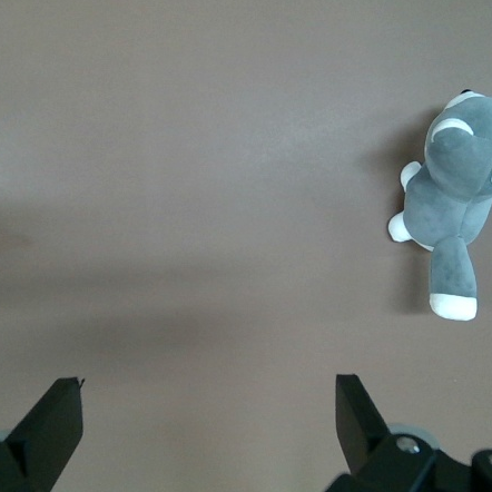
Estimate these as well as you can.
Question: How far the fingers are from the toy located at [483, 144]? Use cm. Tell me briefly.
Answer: Around 42.3 centimeters, I'd say.

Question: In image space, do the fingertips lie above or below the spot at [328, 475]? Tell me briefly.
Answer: In the picture, the fingertips are above the spot at [328, 475].

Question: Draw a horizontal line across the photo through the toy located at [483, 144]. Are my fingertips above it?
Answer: No.

